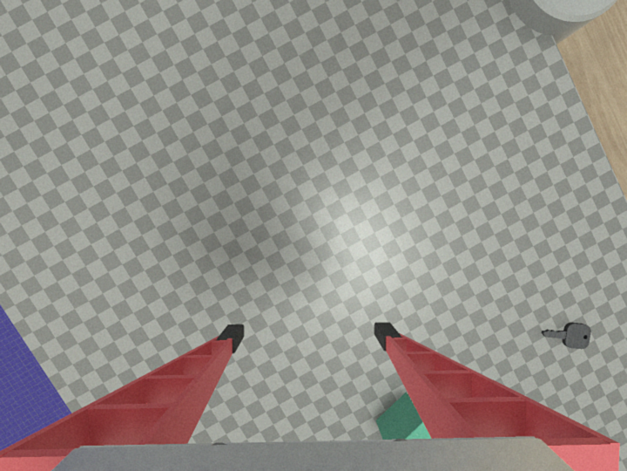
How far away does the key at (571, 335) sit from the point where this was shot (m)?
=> 0.255 m
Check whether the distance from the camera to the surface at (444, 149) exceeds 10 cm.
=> Yep
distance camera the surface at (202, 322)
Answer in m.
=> 0.242 m
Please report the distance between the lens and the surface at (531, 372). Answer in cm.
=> 25.9 cm
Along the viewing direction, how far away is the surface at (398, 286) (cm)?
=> 24.8 cm
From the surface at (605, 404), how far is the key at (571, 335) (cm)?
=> 8.0 cm
